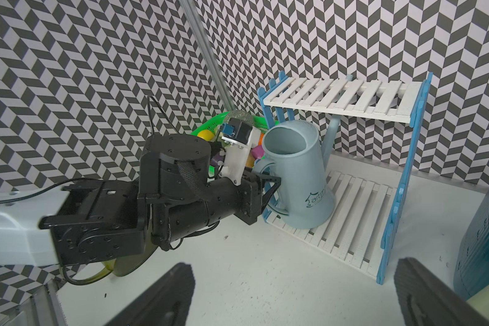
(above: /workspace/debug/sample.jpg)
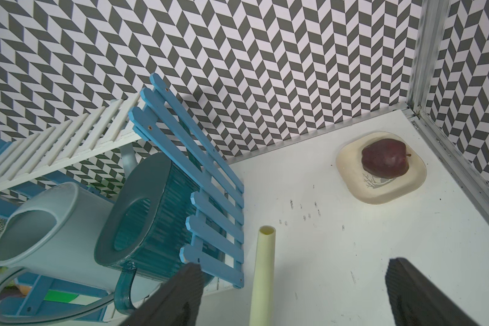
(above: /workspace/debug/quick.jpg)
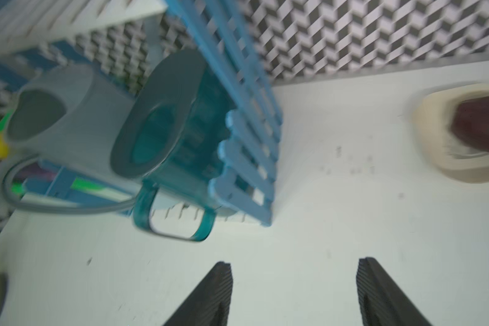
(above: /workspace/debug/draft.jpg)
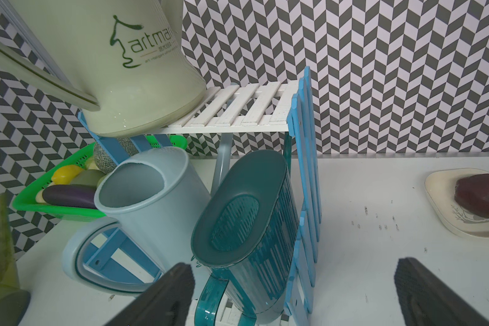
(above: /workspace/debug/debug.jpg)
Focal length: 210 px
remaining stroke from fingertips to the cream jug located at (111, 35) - 11.8 centimeters
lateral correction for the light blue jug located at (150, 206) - left
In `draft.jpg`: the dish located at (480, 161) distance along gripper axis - 19.7 centimeters
